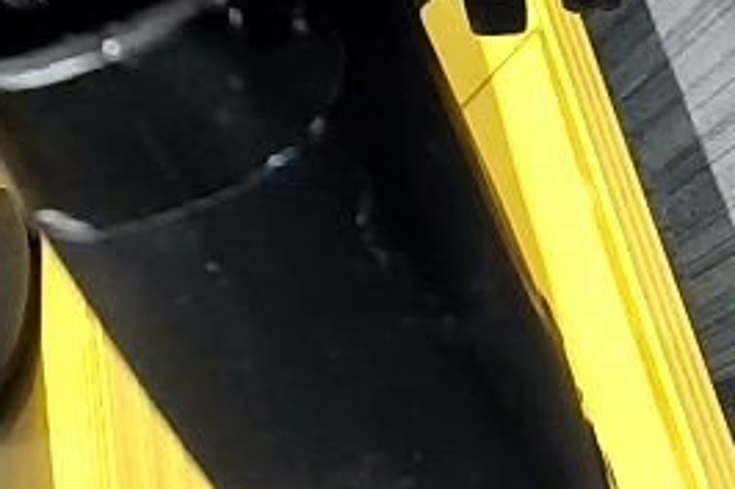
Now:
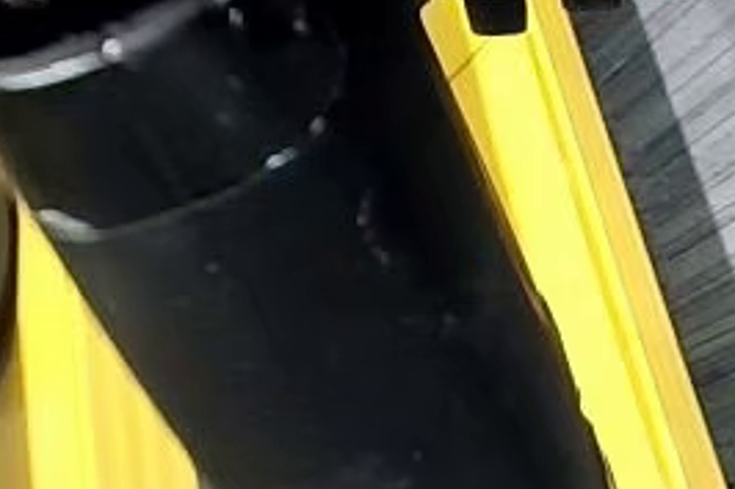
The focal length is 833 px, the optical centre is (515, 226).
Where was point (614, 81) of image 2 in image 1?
[634, 98]
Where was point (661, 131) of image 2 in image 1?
[683, 148]
